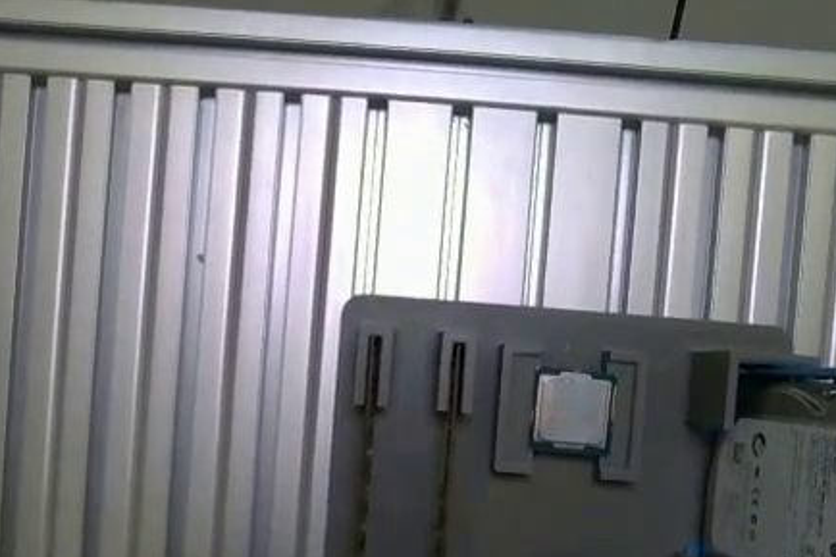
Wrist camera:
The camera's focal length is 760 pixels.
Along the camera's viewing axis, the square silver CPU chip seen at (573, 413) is 33.5 centimeters out.
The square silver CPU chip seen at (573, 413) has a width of 3.3 centimeters.
